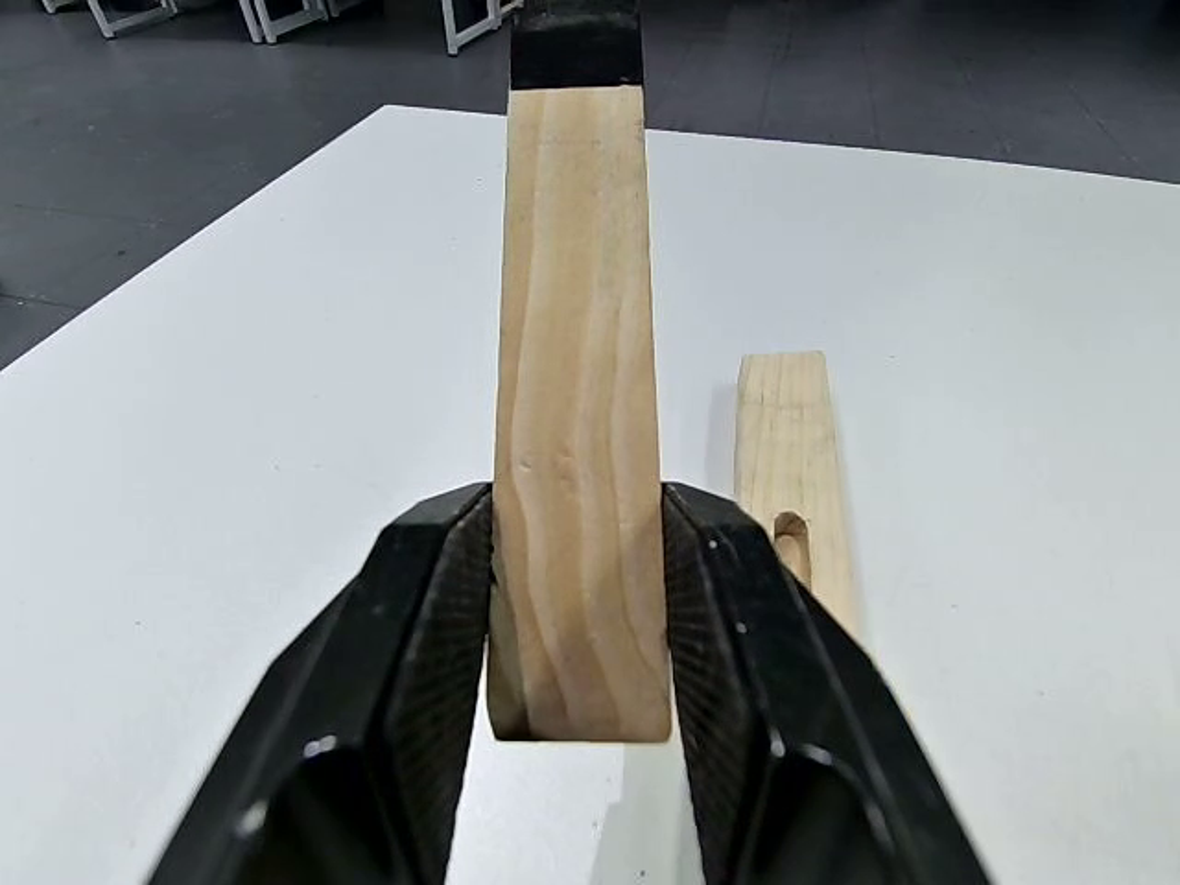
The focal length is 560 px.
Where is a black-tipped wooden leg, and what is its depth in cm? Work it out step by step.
Position in the image: (576, 371)
Endpoints: (498, 371), (655, 371)
Span in pixels = 655 - 498 = 157 px
Physical span ≈ 2.8 cm
Distance from the camera = focal length * physical span / span in pixels = 560 * 2.8 / 157 = 10.0 cm
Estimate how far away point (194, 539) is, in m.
0.238
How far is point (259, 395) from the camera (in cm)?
29.8
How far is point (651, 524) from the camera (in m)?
0.091
